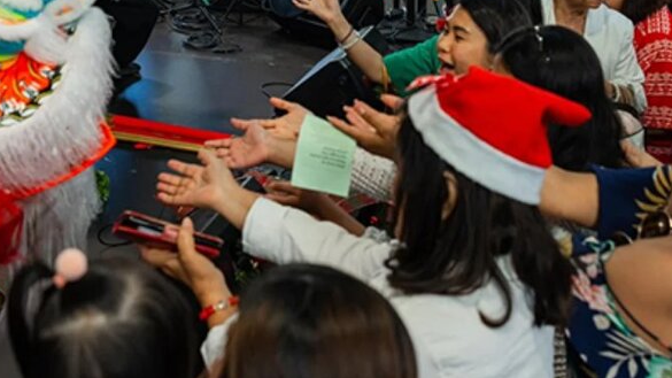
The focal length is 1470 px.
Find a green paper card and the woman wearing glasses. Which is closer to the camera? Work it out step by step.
Green paper card: at (323, 157), depth ~ 363.2 cm
Woman wearing glasses: at (588, 8), depth ~ 467.7 cm
Depths: 363.2 < 467.7
Closer to the camera: green paper card
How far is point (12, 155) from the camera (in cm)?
337.8
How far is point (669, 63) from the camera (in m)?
4.820
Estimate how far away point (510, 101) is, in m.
3.128
